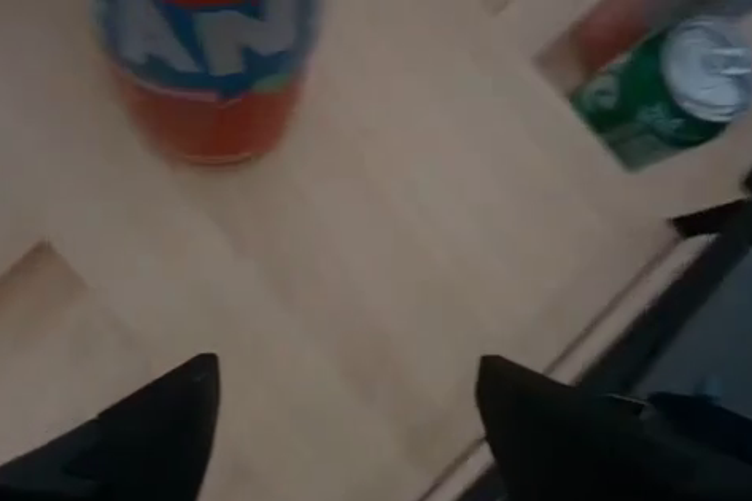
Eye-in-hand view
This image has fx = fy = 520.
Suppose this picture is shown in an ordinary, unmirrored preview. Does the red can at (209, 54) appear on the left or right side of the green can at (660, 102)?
Left

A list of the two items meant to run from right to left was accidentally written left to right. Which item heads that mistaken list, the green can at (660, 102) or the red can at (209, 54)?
The red can

